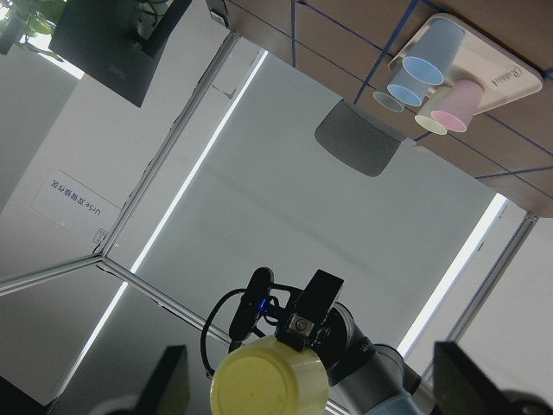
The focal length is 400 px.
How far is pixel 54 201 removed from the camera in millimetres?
2585

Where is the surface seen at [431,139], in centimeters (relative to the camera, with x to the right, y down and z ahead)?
(47.3, -21.0, 124.0)

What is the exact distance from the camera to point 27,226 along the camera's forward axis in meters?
2.60

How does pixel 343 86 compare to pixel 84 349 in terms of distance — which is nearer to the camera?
pixel 343 86

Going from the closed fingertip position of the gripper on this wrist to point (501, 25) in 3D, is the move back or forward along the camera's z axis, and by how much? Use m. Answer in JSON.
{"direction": "forward", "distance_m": 0.434}

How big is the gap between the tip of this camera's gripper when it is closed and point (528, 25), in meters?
0.61

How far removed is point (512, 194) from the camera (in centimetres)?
127.2

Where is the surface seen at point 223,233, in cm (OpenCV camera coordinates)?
(-35.1, 16.2, 256.4)

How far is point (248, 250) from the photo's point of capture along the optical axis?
2553 millimetres

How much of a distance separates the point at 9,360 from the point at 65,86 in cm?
183.4

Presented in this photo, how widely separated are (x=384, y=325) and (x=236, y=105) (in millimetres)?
1658

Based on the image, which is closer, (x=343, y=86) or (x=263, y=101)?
(x=343, y=86)

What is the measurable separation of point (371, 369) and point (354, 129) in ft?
5.67

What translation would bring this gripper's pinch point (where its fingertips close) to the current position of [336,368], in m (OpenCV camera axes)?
(0.066, 0.157, 0.375)

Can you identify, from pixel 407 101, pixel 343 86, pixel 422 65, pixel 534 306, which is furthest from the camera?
pixel 534 306

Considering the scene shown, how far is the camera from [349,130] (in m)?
2.11

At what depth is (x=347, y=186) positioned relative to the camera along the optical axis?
8.196 feet

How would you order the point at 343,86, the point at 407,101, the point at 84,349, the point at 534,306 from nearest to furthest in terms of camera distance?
the point at 407,101, the point at 343,86, the point at 534,306, the point at 84,349

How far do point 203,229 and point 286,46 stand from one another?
1.58m

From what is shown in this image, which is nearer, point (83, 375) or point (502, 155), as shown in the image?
point (502, 155)

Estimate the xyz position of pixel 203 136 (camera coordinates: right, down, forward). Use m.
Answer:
(-0.475, -0.454, 2.555)

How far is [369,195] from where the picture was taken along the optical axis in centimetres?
248.8

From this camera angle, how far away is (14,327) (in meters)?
2.62

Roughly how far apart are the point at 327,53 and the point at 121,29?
21.39 inches

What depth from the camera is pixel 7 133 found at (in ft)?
8.54

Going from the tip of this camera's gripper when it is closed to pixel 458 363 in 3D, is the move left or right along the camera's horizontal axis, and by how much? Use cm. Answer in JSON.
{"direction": "right", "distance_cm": 4.5}

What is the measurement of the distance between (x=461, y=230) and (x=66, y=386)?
2703mm
